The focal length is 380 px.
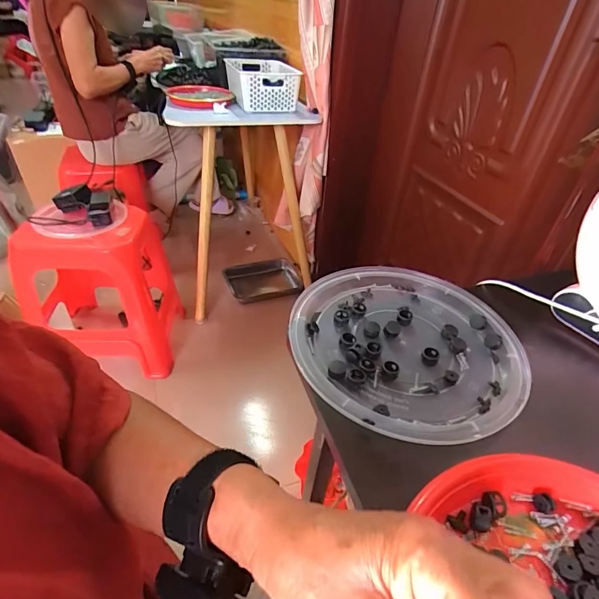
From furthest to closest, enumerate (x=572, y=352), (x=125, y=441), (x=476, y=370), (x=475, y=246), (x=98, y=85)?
(x=98, y=85) → (x=475, y=246) → (x=572, y=352) → (x=476, y=370) → (x=125, y=441)

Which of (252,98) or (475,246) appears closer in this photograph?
(475,246)

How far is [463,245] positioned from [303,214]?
581 millimetres

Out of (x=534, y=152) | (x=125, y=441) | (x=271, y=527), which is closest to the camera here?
(x=271, y=527)

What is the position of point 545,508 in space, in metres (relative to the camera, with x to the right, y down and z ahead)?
(0.180, 0.153, 0.277)

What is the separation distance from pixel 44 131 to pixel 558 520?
2.002 meters

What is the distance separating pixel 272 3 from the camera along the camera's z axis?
1.624 m

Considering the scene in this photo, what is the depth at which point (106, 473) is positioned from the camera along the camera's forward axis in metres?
0.262

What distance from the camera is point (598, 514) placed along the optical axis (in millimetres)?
275

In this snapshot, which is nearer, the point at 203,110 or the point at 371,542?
the point at 371,542

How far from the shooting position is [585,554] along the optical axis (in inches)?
9.89

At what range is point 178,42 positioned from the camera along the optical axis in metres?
1.912

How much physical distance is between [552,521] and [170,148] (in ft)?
5.061

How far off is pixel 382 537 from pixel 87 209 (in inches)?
45.08

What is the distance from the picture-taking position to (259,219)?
2.058 m

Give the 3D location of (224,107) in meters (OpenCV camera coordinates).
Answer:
(-0.229, -0.594, 1.187)

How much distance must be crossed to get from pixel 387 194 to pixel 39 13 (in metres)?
1.215

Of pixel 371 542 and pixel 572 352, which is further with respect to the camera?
pixel 572 352

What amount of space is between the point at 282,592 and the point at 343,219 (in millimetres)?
1481

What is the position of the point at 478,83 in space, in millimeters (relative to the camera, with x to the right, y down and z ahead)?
(439, -529, 933)

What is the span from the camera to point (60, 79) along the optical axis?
1186 mm

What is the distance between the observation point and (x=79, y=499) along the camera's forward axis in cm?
24.4

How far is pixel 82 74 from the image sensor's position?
113.1cm
